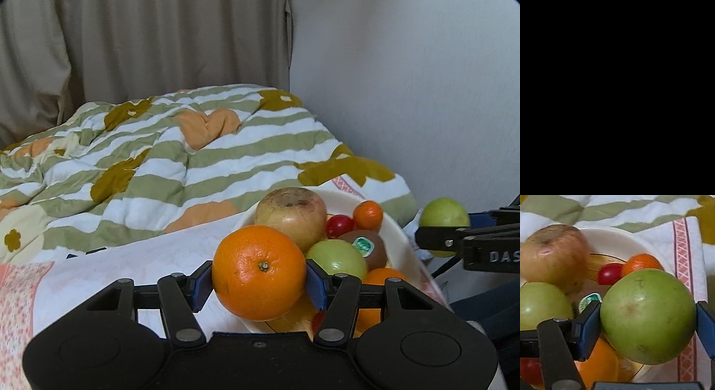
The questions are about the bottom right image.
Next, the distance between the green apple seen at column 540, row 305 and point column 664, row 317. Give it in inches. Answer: I'd say 4.9in.
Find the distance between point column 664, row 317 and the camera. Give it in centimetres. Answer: Around 11.8cm.
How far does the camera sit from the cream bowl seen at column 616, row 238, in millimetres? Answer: Roughly 288mm from the viewpoint.
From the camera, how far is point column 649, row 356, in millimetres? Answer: Its depth is about 124mm.
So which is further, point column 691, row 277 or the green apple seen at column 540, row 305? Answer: Point column 691, row 277 is deeper.
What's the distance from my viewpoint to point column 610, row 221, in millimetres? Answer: Depth: 585mm.
